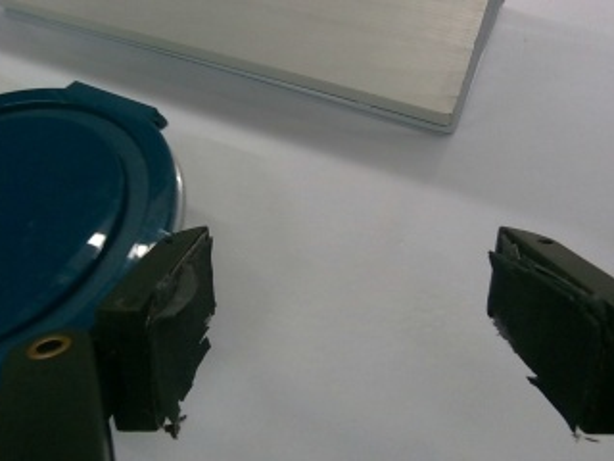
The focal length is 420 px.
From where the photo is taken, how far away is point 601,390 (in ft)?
0.226

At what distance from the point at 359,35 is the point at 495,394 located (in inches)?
9.73

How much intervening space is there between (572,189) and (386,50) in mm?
150

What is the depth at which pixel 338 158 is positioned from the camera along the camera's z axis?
258 mm

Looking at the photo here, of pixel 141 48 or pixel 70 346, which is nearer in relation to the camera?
pixel 70 346

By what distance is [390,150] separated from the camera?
0.852 feet

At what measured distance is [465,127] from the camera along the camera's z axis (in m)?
0.266

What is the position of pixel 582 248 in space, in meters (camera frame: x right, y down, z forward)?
(0.146, 0.010, 0.217)

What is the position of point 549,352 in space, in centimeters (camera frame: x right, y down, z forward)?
(4.7, 2.4, 8.0)

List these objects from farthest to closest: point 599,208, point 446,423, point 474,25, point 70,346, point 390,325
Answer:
point 474,25
point 599,208
point 390,325
point 446,423
point 70,346

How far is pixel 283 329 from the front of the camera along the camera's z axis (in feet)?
0.668

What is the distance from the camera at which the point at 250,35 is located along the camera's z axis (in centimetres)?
30.6

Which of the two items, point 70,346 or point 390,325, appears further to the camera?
point 390,325

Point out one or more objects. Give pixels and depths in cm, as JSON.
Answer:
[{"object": "blue lid", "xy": [6, 250], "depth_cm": 15.3}]

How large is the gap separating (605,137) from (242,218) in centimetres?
23.0

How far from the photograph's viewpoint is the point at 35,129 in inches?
7.14

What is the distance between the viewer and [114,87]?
0.306 metres
